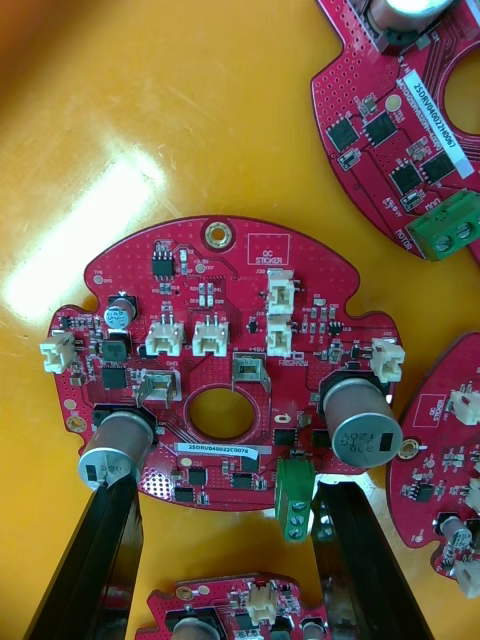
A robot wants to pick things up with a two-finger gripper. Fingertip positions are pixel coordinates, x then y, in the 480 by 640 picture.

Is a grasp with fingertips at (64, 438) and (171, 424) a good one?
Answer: Yes

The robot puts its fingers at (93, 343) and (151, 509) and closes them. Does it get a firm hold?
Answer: Yes

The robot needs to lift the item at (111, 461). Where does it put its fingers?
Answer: [[98, 384], [136, 481]]

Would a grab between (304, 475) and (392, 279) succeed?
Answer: No

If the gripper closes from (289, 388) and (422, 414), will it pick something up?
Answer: Yes

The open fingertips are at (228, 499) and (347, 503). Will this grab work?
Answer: Yes

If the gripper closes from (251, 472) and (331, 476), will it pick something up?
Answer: Yes

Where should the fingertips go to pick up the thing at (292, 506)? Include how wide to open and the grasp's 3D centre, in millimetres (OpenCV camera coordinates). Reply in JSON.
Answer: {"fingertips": [[236, 484], [343, 488]], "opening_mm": 31, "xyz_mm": [17, 51, 113]}

